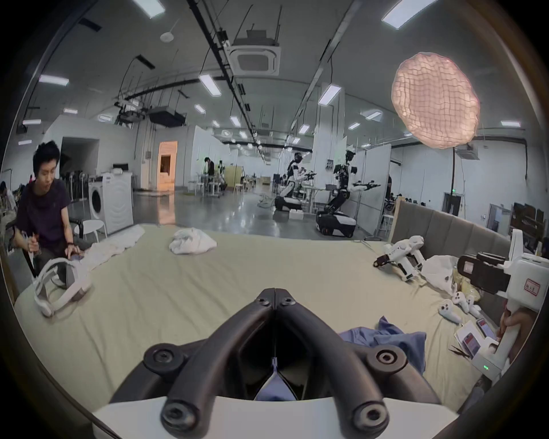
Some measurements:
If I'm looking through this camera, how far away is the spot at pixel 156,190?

~5728 millimeters

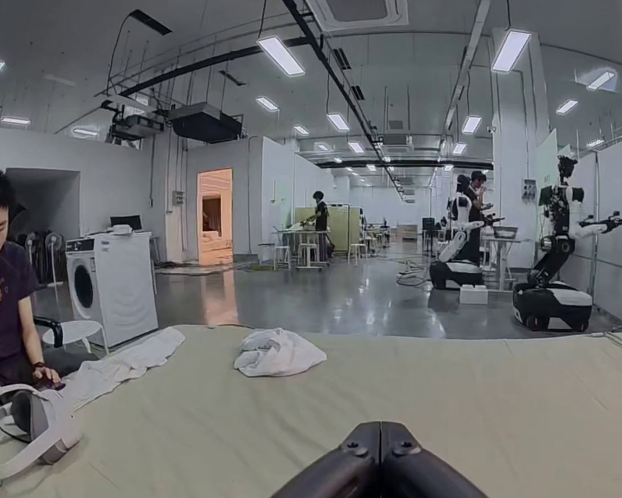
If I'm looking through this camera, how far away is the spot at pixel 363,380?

~693 millimeters

